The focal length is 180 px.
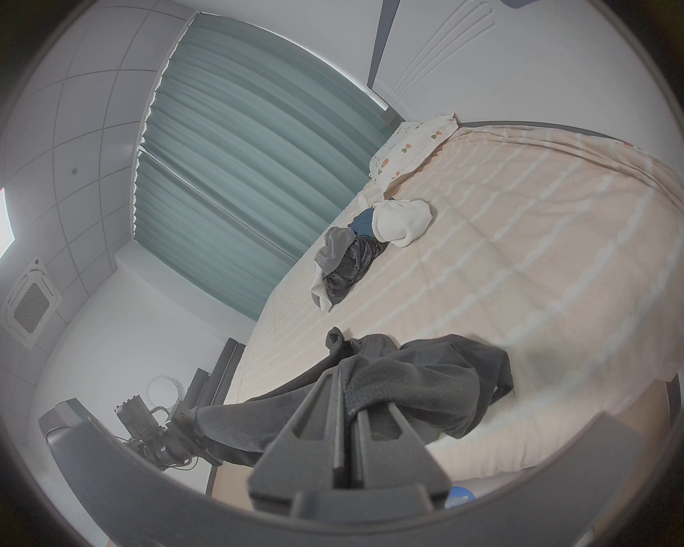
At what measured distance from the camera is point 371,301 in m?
0.439

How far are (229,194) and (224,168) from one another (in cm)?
28.4

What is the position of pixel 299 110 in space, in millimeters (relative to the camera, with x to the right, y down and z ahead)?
(-347, -1350, 1195)

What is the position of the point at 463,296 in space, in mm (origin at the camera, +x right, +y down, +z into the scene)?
(183, 33, 245)

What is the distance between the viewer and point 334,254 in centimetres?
53.5

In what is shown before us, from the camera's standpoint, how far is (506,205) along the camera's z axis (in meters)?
0.246

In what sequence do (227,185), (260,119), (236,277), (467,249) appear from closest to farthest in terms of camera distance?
(467,249)
(260,119)
(227,185)
(236,277)

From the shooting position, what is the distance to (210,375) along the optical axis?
6.840 feet

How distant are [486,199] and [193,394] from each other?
10.504 feet

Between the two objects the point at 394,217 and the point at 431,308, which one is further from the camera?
the point at 394,217

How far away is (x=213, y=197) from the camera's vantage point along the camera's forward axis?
5.517ft

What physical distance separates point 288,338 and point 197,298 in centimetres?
270.2

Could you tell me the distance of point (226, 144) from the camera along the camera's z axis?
134.2 cm

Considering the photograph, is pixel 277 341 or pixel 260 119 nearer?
pixel 277 341

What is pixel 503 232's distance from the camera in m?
0.232

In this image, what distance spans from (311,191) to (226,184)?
91.5cm

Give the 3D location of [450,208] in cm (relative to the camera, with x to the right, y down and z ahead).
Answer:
(25.0, -15.0, 37.2)

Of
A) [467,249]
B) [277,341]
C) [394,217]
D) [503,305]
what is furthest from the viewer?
[277,341]

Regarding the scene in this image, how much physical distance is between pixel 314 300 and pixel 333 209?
1342mm

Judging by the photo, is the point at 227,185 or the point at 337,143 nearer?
the point at 337,143

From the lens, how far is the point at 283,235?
1.959 m

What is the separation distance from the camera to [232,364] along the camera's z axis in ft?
7.771

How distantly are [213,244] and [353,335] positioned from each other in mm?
2397
